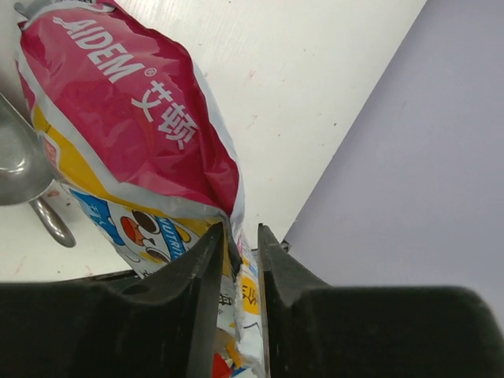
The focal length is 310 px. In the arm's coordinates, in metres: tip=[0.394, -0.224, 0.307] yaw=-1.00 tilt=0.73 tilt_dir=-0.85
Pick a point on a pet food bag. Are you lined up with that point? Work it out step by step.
Pet food bag: pixel (128, 124)
Spot straight below the gripper: (240, 231)
Gap right in the picture: about -0.008 m
Gap up in the picture: about 0.022 m
Picture right, in the arm's axes = (cos(yaw), sin(yaw)) = (cos(-1.00), sin(-1.00)) = (0.540, -0.841)
Picture up, in the arm's axes = (-sin(yaw), cos(yaw)) = (0.841, 0.540)
Move = gap right * picture right + gap up * picture up = -0.008 * (0.540, -0.841) + 0.022 * (0.841, 0.540) = (0.014, 0.019) m
Goal = tip + move = (0.394, -0.224) + (0.014, 0.019) = (0.408, -0.205) m
Distance to move = sqrt(0.014^2 + 0.019^2) = 0.024 m
Lined up (within 0.02 m)? 0.024 >= 0.02, so no
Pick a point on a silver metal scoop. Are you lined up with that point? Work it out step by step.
Silver metal scoop: pixel (27, 176)
Spot straight below the gripper: (240, 231)
Gap right in the picture: about -0.076 m
Gap up in the picture: about -0.101 m (measured in the arm's xy plane; from this camera angle, the point appears above the landing spot)
Picture right, in the arm's axes = (cos(yaw), sin(yaw)) = (cos(-1.00), sin(-1.00)) = (0.540, -0.841)
Picture up, in the arm's axes = (-sin(yaw), cos(yaw)) = (0.841, 0.540)
Move = gap right * picture right + gap up * picture up = -0.076 * (0.540, -0.841) + (-0.101) * (0.841, 0.540) = (-0.126, 0.009) m
Goal = tip + move = (0.394, -0.224) + (-0.126, 0.009) = (0.268, -0.215) m
Distance to move = sqrt((-0.126)^2 + 0.009^2) = 0.126 m
Lined up (within 0.02 m)? 0.126 >= 0.02, so no
